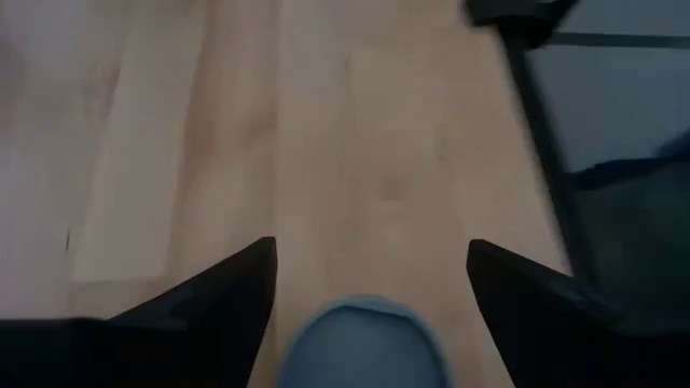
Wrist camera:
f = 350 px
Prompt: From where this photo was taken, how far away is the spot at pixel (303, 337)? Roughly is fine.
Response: 16 centimetres

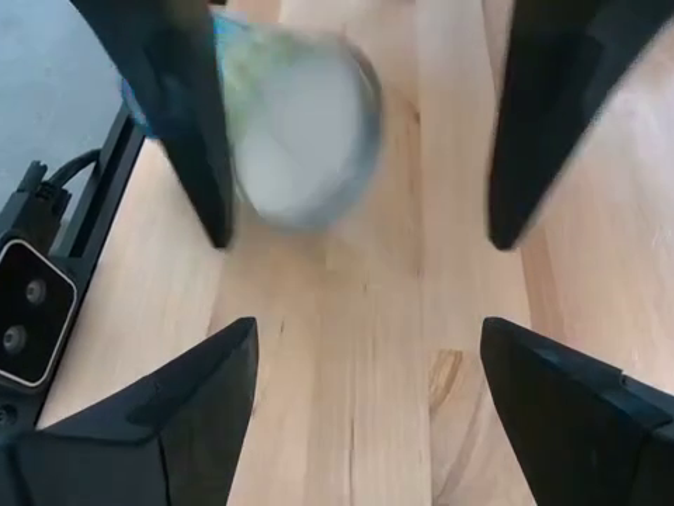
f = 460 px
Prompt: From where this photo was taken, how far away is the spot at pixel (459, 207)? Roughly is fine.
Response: 23 centimetres

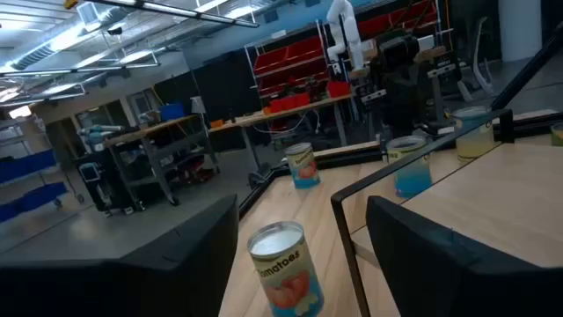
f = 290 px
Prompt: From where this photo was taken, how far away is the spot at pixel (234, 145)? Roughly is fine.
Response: 488 centimetres

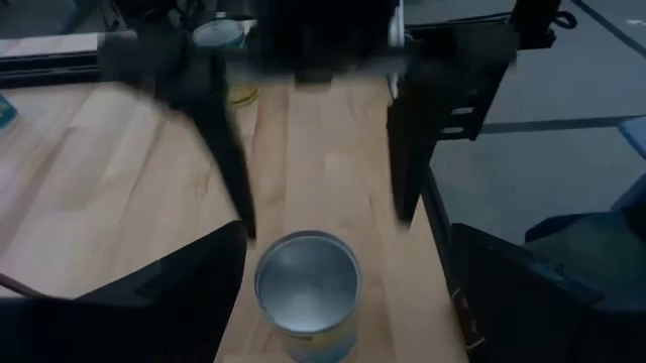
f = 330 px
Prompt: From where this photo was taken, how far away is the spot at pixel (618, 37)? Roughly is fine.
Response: 223 centimetres

